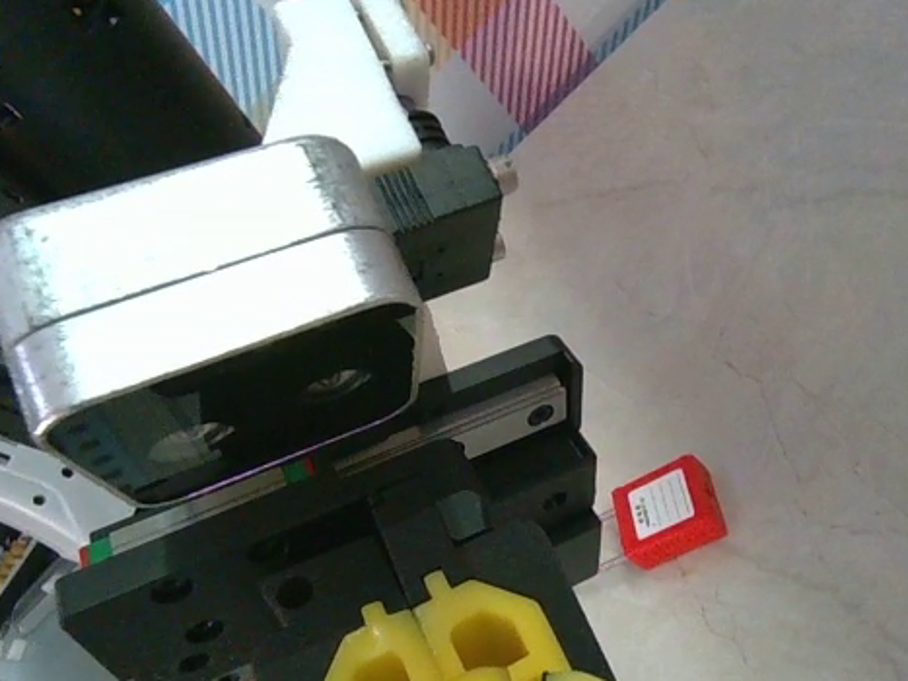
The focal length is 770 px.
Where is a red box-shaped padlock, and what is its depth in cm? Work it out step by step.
Location: (667, 510)
Edges: (620, 533), (714, 491)
Span in the image = √((714 - 620)² + (533 - 491)²) = 103 px
Real span ≈ 4.8 cm
Depth = focal length × real span / span in the image = 770 × 4.8 / 103 = 35.9 cm
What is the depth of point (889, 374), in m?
0.338
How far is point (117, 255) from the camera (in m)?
0.075
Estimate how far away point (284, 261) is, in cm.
7.7
